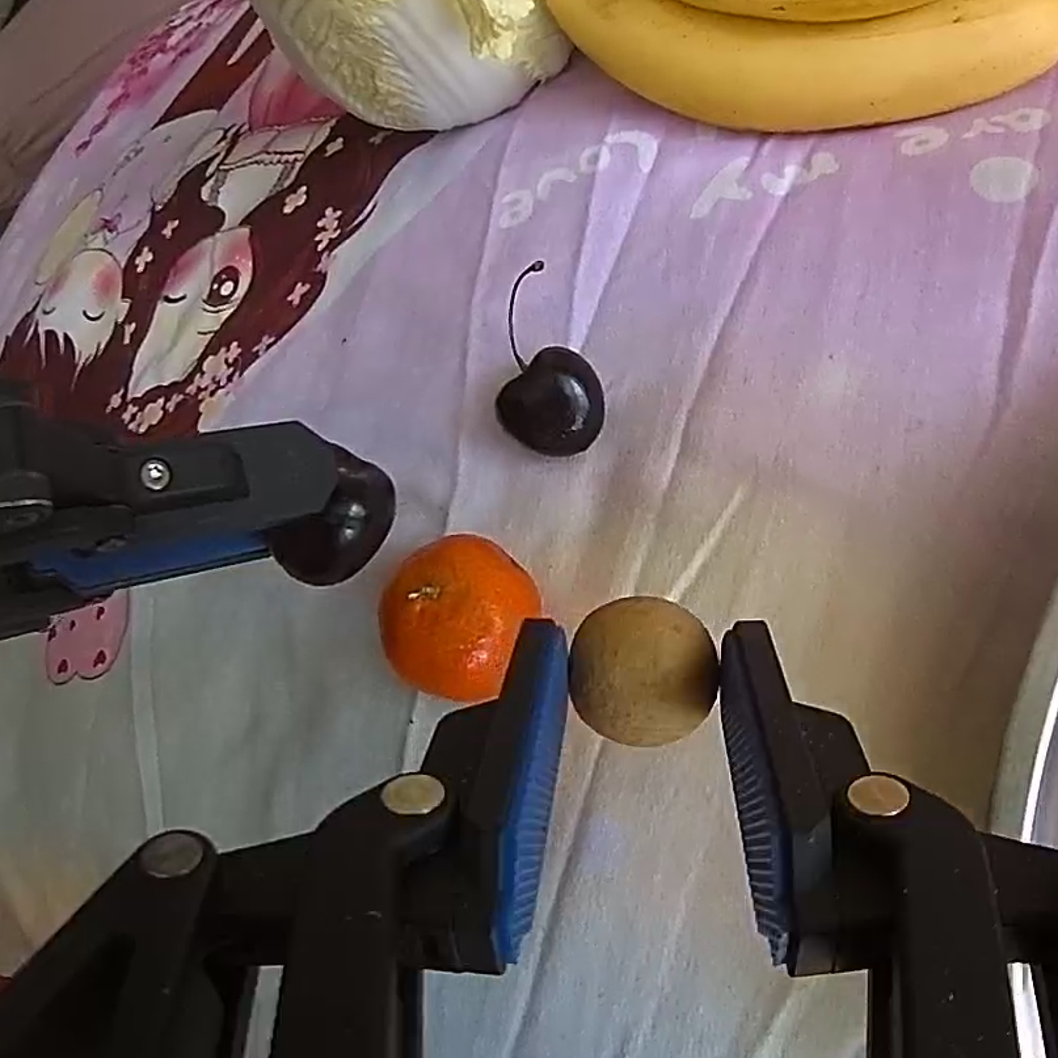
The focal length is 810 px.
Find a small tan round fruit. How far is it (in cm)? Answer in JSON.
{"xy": [644, 667], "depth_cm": 11.7}
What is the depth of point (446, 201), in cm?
27.6
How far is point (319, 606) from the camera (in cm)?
22.6
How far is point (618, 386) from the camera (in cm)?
21.8
